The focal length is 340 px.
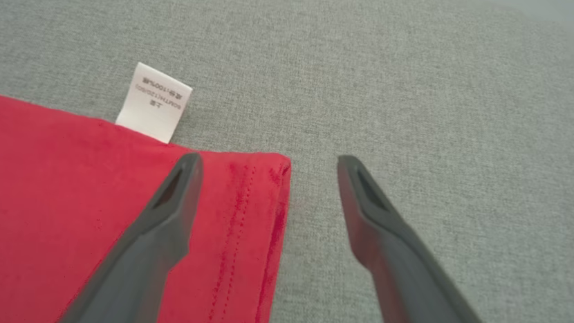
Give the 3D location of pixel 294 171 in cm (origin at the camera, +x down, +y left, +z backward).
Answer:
(0.5, -0.4, -16.7)

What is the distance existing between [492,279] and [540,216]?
51mm

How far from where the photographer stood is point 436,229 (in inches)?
6.68

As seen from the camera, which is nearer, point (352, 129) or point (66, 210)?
point (66, 210)

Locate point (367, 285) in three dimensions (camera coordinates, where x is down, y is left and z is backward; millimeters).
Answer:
(52, -33, -151)

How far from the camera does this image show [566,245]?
0.601 ft

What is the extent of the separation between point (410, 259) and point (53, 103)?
17.1cm

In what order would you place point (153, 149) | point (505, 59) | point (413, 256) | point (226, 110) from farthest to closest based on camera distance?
point (505, 59) > point (226, 110) > point (153, 149) > point (413, 256)

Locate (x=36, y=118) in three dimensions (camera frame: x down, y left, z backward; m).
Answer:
(-0.020, 0.117, -0.147)

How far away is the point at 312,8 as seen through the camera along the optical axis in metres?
0.23

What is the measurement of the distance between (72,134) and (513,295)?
212 millimetres

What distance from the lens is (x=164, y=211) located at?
0.08 m

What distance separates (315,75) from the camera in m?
0.20

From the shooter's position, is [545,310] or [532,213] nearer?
[545,310]

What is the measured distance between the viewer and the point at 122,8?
19.9 centimetres

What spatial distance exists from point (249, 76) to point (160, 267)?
0.14m

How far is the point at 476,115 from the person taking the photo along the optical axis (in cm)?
21.3

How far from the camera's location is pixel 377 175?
176 millimetres

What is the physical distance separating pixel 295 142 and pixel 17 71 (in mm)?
151

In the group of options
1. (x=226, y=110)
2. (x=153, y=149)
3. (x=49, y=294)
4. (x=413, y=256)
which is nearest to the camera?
(x=413, y=256)

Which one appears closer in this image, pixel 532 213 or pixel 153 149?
pixel 153 149

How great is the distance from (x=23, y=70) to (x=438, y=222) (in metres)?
0.22

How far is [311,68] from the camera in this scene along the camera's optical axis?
0.665 feet
